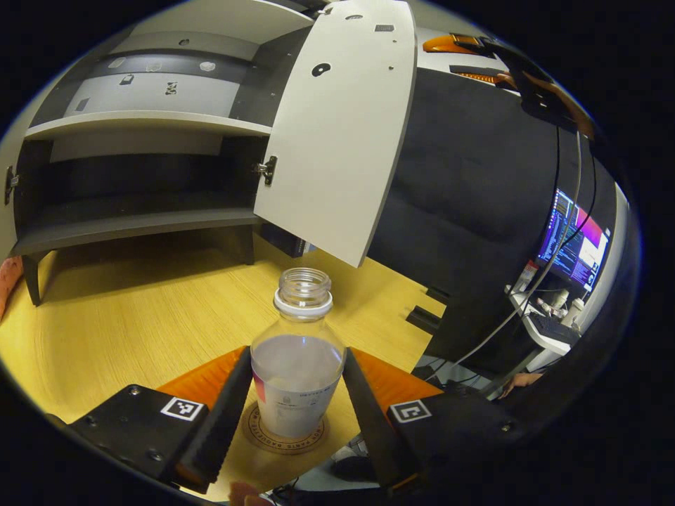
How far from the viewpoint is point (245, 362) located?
0.377 ft

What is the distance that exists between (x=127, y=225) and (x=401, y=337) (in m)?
0.515

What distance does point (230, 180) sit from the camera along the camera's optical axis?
0.446 meters

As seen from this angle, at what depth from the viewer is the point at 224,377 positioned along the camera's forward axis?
92 mm

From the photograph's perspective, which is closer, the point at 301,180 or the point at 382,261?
the point at 301,180

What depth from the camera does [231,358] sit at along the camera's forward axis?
116 mm

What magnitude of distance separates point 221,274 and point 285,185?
240 millimetres

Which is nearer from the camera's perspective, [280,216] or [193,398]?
[193,398]

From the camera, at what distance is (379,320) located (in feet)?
1.371

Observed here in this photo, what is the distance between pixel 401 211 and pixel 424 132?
1.548 feet

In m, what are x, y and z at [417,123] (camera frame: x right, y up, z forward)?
(0.406, 0.688, 0.856)

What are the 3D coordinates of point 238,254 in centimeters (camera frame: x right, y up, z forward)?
(-22.3, -0.4, 47.1)

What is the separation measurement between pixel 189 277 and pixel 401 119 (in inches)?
18.28

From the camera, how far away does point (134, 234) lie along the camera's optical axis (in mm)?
228

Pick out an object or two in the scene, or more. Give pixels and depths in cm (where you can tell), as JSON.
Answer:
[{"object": "cabinet", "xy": [133, 176], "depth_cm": 31.9}, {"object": "lit monitor", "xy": [573, 246]}, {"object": "table", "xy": [133, 316], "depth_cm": 23.0}, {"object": "round cork coaster", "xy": [281, 441]}]

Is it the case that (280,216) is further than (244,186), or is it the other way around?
(244,186)

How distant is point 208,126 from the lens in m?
0.270

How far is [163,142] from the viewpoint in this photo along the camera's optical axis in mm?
334
